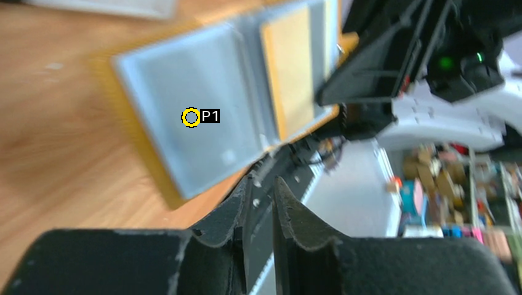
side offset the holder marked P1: 4.1 cm left
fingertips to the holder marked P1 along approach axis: 2.8 cm
